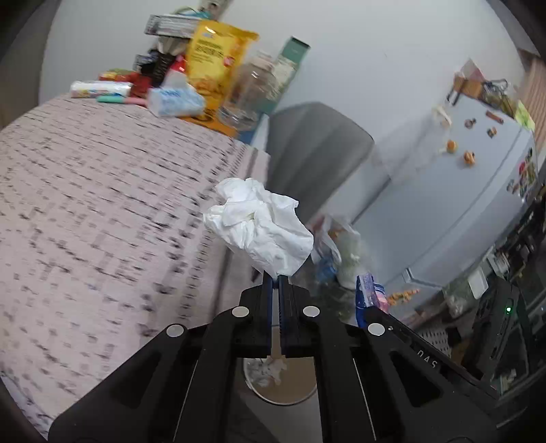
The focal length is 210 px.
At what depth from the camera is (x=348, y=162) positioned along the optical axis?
61.2 centimetres

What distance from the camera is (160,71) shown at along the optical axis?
22.75 inches

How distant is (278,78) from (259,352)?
34.97 inches

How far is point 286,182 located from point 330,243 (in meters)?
0.36

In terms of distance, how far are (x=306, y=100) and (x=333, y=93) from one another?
0.13 meters

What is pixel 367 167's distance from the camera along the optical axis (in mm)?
1030

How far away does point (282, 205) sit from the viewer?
0.381ft

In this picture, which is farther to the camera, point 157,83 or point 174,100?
point 157,83

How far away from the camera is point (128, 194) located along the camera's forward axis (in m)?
0.23

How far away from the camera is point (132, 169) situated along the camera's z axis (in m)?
0.27

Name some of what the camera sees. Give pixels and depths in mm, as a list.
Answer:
- counter [102, 204]: 201 mm
- round trash bin [280, 388]: 524 mm

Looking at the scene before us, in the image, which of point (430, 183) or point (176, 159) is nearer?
point (176, 159)

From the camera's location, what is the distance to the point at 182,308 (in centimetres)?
17.8

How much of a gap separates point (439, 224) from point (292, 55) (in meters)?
0.91

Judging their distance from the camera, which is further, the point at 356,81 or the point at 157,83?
the point at 356,81

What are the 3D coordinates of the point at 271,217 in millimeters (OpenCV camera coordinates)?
(0, 0, 116)

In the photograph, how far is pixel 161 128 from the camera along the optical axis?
1.242ft

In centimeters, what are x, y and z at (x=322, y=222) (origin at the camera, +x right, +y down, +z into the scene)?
(27.4, 2.2, 113.3)
